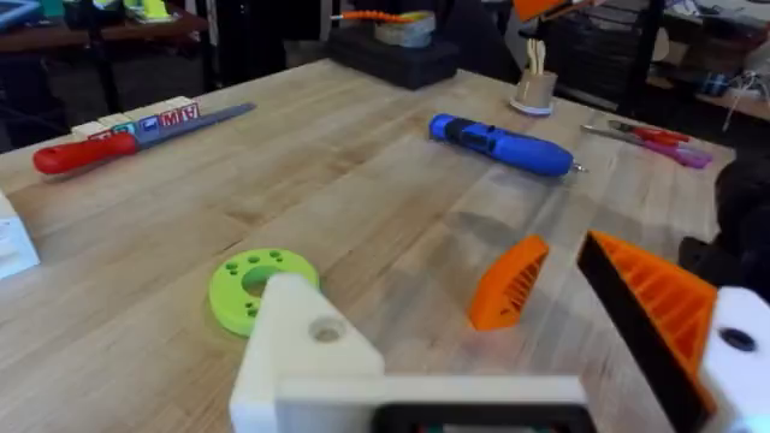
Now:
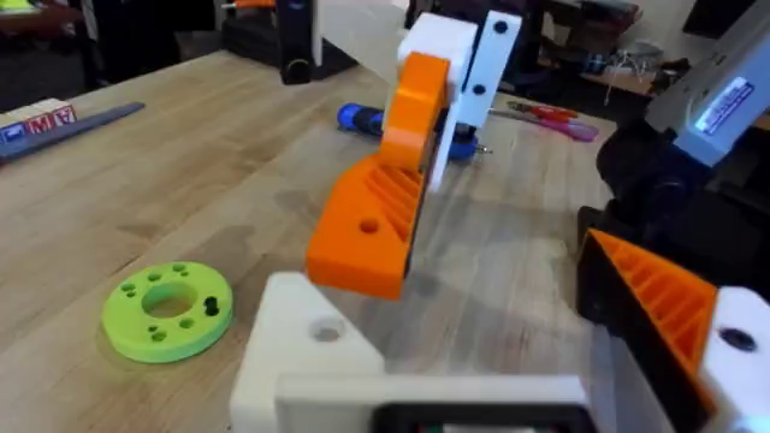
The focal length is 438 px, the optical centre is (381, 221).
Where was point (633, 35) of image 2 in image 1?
[764, 55]
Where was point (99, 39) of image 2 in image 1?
[218, 45]
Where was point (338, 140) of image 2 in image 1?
[428, 148]
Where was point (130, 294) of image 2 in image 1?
[233, 272]
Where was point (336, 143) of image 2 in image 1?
[425, 151]
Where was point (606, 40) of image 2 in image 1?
[731, 59]
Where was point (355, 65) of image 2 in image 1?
[451, 77]
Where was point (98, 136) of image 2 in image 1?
[215, 131]
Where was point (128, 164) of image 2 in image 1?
[238, 157]
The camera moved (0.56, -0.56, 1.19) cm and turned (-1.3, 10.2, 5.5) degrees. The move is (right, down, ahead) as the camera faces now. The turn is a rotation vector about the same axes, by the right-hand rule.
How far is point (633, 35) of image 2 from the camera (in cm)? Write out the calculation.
Match in image 1: (764, 55)
Lens distortion: small
With the camera's turn undone = (764, 55) rotated by (1.3, -10.2, -5.5) degrees = (631, 36)
Disparity in x = 631 - 633 = -2 px, too small to triangulate
Depth ≈ 175.6 cm
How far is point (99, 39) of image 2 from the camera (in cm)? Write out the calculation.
Match in image 1: (218, 45)
Lens distortion: small
With the camera's turn undone = (218, 45) rotated by (1.3, -10.2, -5.5) degrees = (101, 38)
Disparity in x = 101 - 99 = 2 px, too small to triangulate
Depth ≈ 217.6 cm
